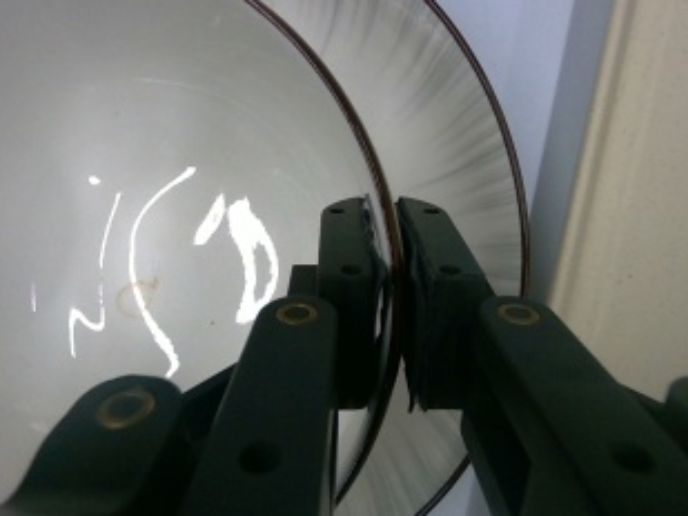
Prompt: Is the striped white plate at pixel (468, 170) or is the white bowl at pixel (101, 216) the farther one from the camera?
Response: white bowl

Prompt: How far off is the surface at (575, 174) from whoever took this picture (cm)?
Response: 12.3

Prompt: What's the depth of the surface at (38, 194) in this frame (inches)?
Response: 6.1

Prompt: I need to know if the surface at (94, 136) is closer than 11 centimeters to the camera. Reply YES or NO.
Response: NO

